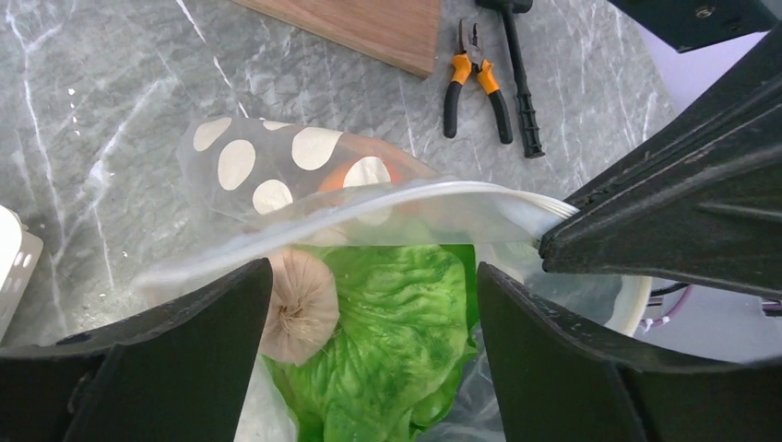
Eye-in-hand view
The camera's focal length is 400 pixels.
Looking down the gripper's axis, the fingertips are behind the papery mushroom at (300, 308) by 0.7 centimetres.
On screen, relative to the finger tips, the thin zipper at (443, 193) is higher.
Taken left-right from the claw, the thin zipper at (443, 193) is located 2.0 centimetres to the right.
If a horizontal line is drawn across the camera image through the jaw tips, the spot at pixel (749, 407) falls below it.
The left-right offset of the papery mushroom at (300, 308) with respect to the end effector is 3.7 centimetres to the left.
